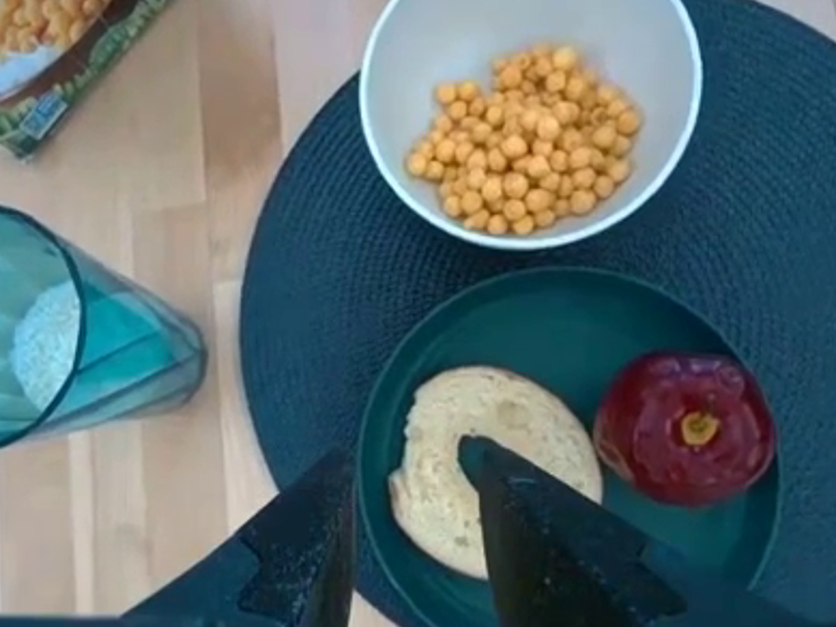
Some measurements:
Tell me the sideways distance I'd have to cover to line up with the bagel at (437,436).
3.3 cm to the right

Forward gap along the gripper's axis between gripper tips and the bagel at (437,436)?
22.0 cm

